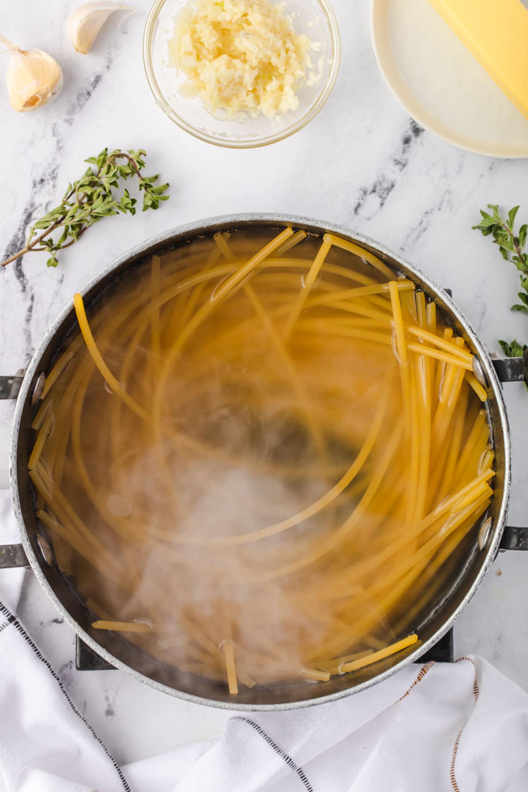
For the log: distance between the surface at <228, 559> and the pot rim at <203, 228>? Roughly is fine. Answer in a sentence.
The distance is about 7 in.
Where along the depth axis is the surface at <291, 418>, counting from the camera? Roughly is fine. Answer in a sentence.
The depth is 21 in.
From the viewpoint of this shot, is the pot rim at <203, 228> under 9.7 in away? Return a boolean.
false
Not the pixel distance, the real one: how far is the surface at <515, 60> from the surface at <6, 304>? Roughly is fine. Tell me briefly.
13 in
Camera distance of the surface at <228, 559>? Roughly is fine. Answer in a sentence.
I'd say 21 in.
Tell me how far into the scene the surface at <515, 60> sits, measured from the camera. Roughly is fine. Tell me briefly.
Roughly 22 in from the viewpoint.
